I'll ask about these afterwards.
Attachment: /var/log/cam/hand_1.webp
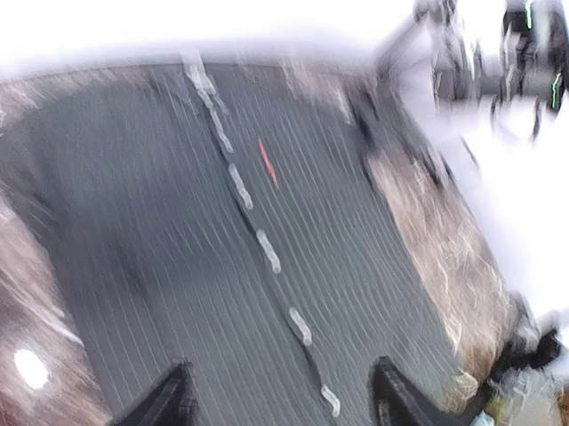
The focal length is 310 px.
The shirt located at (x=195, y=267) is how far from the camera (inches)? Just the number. 11.5
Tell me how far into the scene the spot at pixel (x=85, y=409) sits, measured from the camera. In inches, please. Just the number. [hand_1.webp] 7.5
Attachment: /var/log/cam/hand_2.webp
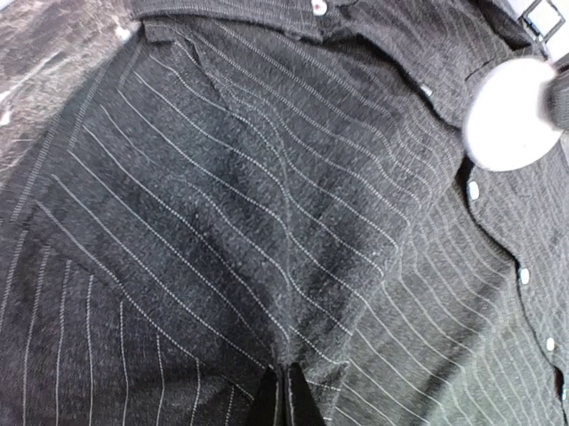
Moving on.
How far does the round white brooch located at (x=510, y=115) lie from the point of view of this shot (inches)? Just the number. 2.8
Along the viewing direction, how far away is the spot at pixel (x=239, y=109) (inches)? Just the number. 5.1
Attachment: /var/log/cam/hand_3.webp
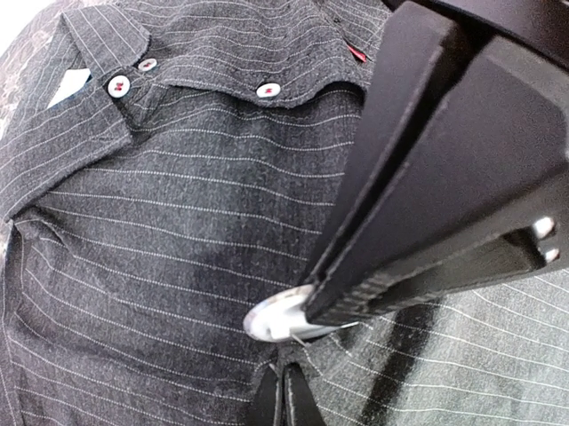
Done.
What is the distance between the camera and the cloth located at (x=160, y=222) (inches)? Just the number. 4.8
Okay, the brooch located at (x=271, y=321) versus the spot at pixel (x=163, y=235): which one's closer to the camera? brooch located at (x=271, y=321)
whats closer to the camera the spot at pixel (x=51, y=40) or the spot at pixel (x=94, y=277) spot at pixel (x=94, y=277)
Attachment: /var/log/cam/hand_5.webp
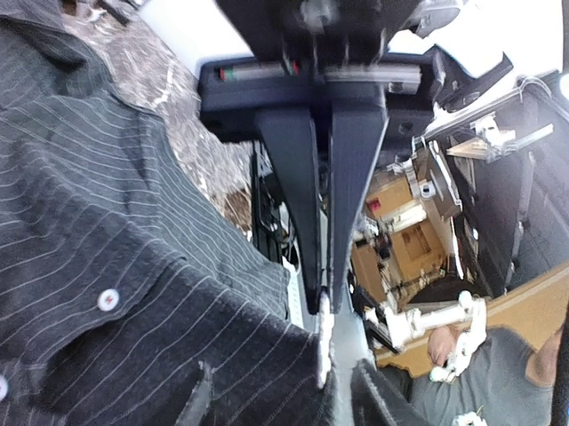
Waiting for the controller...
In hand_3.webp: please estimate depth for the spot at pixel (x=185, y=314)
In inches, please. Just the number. 4.4
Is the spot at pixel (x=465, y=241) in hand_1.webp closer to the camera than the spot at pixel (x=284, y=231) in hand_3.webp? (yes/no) No.
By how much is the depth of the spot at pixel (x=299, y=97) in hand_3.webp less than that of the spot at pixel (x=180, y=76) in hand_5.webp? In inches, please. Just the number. 13.4
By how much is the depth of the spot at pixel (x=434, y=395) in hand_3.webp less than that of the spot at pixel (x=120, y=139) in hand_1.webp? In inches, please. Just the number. 8.3
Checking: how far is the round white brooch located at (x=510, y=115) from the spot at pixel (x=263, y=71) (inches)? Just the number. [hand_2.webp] 4.2
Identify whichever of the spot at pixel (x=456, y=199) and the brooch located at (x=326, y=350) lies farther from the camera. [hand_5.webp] spot at pixel (x=456, y=199)
